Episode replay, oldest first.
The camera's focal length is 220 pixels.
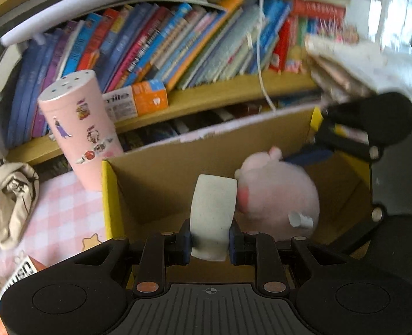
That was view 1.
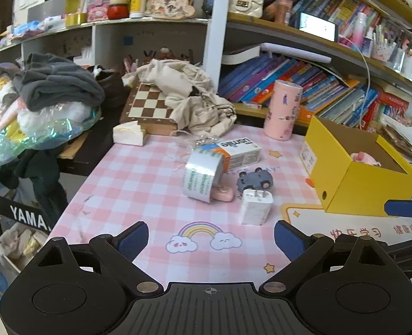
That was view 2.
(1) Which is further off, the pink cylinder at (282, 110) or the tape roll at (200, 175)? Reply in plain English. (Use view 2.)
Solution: Of the pink cylinder at (282, 110) and the tape roll at (200, 175), the one sitting further away is the pink cylinder.
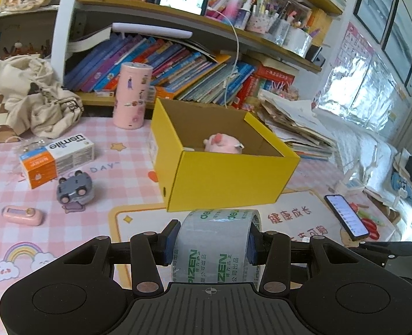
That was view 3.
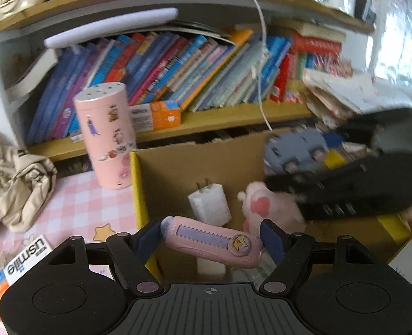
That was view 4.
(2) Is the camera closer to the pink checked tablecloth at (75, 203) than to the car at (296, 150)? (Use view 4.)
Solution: No
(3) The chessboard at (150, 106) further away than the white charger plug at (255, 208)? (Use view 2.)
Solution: Yes
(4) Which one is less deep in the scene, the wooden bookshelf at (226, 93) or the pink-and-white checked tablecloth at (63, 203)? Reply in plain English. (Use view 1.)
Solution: Comparing the wooden bookshelf at (226, 93) and the pink-and-white checked tablecloth at (63, 203), the smaller distance from the camera belongs to the pink-and-white checked tablecloth.
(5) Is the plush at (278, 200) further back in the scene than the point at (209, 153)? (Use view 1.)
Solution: No
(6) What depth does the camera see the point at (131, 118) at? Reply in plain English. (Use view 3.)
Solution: From where the picture was taken, the point at (131, 118) is about 0.516 m away.
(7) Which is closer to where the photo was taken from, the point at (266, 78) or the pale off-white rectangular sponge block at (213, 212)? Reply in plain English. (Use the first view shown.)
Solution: Between the point at (266, 78) and the pale off-white rectangular sponge block at (213, 212), the one more in the foreground is the pale off-white rectangular sponge block at (213, 212).
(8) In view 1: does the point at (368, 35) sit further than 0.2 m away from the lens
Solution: Yes
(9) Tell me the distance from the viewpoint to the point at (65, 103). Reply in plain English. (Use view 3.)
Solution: The distance between the lens and the point at (65, 103) is 0.447 m.
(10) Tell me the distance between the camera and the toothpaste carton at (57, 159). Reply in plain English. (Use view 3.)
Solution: Relative to the camera, the toothpaste carton at (57, 159) sits at a depth of 0.308 m.
